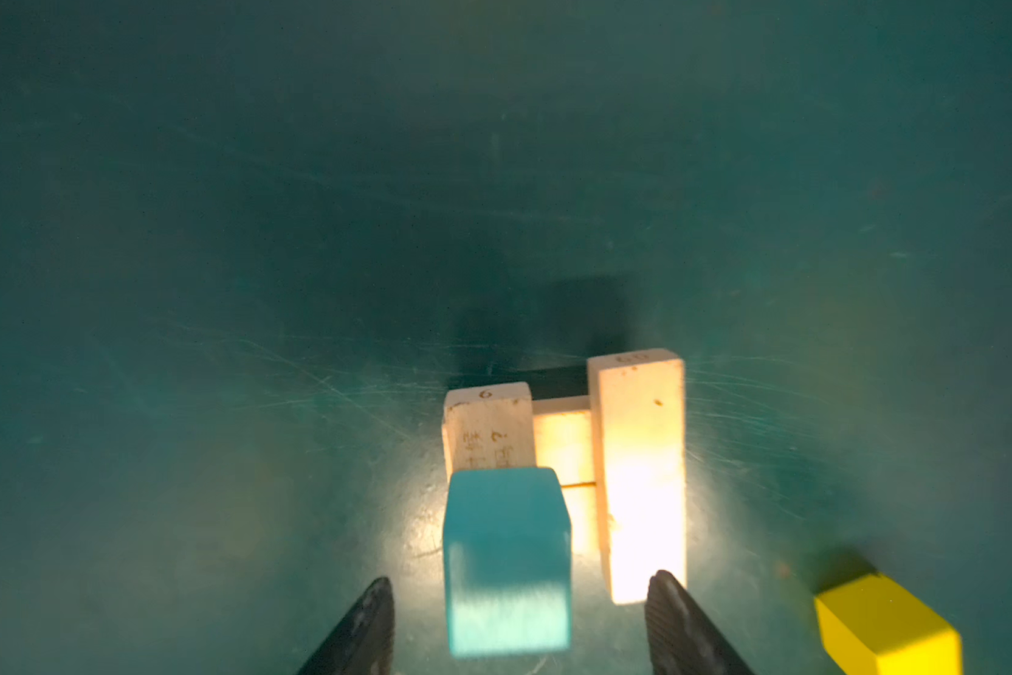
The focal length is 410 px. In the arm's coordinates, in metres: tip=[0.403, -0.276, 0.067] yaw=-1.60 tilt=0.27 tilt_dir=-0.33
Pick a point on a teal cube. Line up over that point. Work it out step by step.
Teal cube: pixel (506, 557)
Where the gripper would land: (515, 596)
Gap right in the image ≈ -0.002 m
Gap up in the image ≈ 0.009 m
Image right, in the arm's axes = (cos(yaw), sin(yaw)) = (cos(-1.60), sin(-1.60)) = (-0.029, -1.000)
Image up, in the arm's axes = (-sin(yaw), cos(yaw)) = (1.000, -0.029)
Move = gap right × image right + gap up × image up = -0.002 × (-0.029, -1.000) + 0.009 × (1.000, -0.029) = (0.009, 0.002) m
New position = tip + move = (0.403, -0.276) + (0.009, 0.002) = (0.412, -0.274) m
Length of the move = √(0.009² + 0.002²) = 0.009 m
Lined up before moving (within 0.02 m)? 0.009 < 0.02, so yes
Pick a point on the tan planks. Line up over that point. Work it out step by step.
Tan planks: pixel (638, 462)
Where the gripper would land: (515, 596)
Gap right in the image ≈ 0.039 m
Gap up in the image ≈ 0.017 m
Image right, in the arm's axes = (cos(yaw), sin(yaw)) = (cos(-1.60), sin(-1.60)) = (-0.029, -1.000)
Image up, in the arm's axes = (-sin(yaw), cos(yaw)) = (1.000, -0.029)
Move = gap right × image right + gap up × image up = 0.039 × (-0.029, -1.000) + 0.017 × (1.000, -0.029) = (0.016, -0.039) m
New position = tip + move = (0.403, -0.276) + (0.016, -0.039) = (0.419, -0.315) m
Length of the move = √(0.016² + (-0.039)²) = 0.042 m
Lined up before moving (within 0.02 m)? 0.042 ≥ 0.02, so no
